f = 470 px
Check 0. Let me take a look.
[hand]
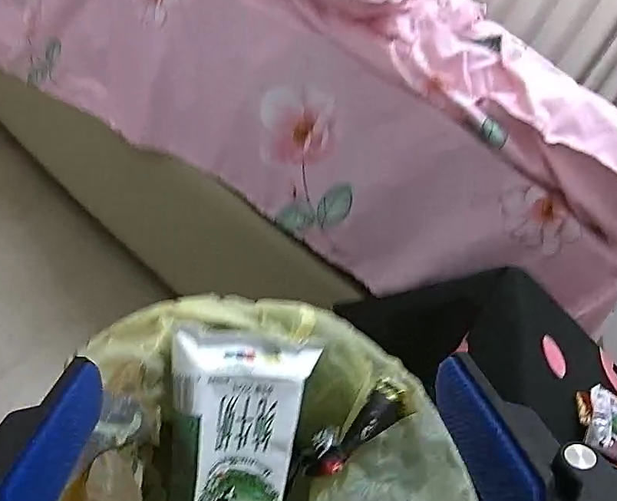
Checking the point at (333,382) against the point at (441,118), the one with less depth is the point at (333,382).
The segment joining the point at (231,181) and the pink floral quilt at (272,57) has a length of 0.191 metres.
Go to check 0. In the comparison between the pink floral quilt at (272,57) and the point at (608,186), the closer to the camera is the point at (608,186).
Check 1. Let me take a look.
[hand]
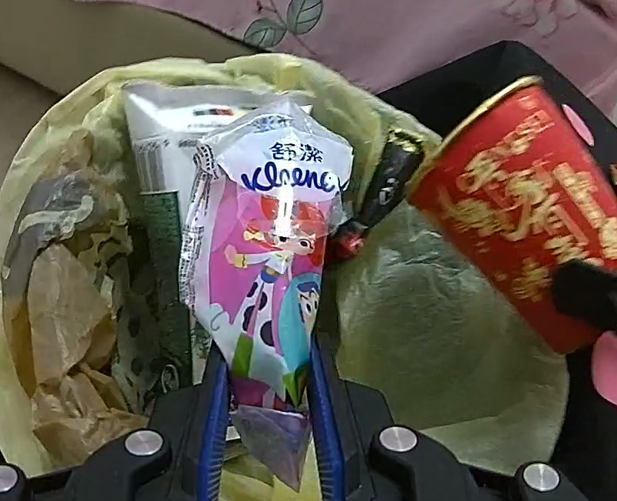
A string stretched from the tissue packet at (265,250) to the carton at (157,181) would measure 0.069 metres.
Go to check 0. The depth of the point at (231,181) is 0.666 metres.
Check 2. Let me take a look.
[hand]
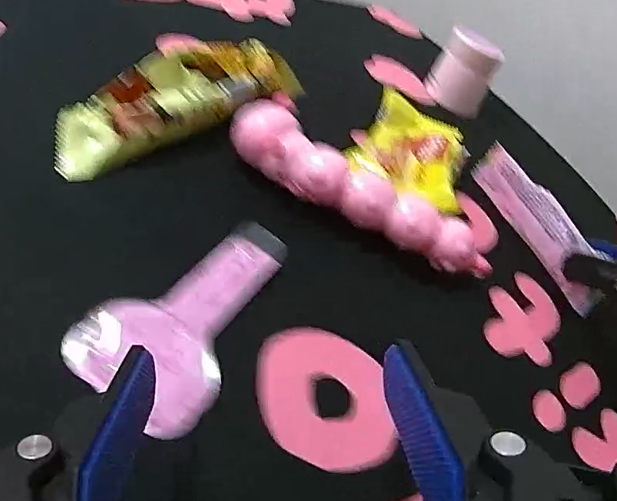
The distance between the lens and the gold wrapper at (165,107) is 0.219 metres.
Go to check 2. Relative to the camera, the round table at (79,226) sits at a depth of 0.185 metres.
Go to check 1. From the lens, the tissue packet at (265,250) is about 0.117 metres away.
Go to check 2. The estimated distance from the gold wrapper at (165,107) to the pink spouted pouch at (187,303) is 0.103 metres.
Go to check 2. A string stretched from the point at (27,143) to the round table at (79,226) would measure 0.067 metres.
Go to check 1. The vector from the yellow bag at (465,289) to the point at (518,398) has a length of 0.065 metres.
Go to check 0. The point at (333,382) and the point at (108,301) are 0.639 metres apart.
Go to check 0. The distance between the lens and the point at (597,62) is 1.785 metres.
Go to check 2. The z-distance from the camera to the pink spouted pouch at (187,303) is 0.180 metres.
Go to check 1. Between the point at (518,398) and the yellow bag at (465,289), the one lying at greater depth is the yellow bag at (465,289).
